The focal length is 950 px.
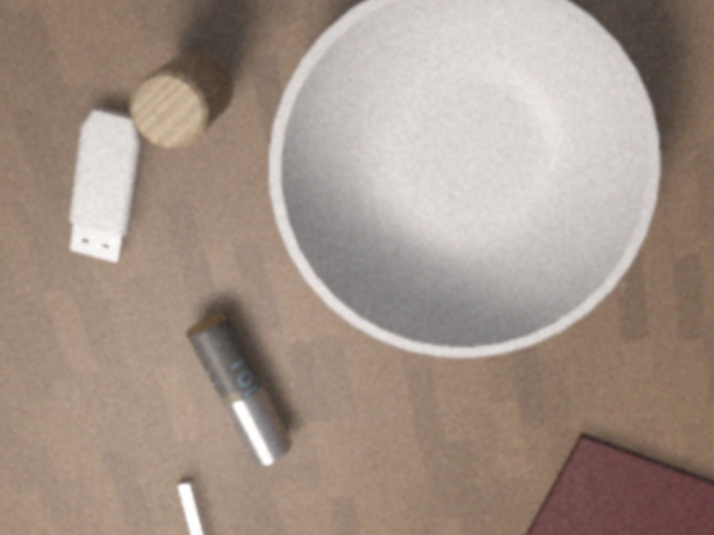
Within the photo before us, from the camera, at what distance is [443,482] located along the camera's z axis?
32.4 cm

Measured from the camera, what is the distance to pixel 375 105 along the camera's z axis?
276 millimetres

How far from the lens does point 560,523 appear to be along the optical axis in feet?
1.055

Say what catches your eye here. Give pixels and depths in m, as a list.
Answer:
- bowl (463, 165): 0.282 m
- cylinder (182, 99): 0.246 m
- plug (105, 182): 0.287 m
- battery (239, 387): 0.301 m
- tile (622, 529): 0.321 m

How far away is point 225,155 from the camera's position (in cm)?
29.0
